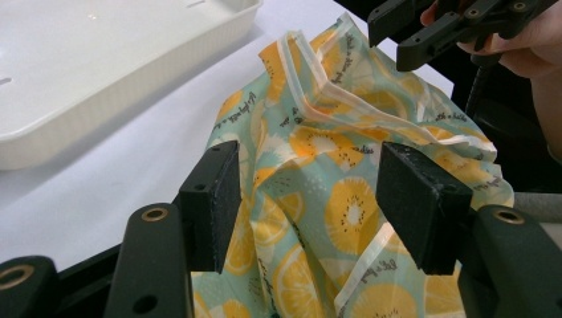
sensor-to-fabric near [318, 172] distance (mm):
163
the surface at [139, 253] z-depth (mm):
60
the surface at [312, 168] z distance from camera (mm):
162
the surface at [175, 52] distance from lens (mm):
245
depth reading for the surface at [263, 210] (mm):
164
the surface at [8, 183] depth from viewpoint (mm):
173
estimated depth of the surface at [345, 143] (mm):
180
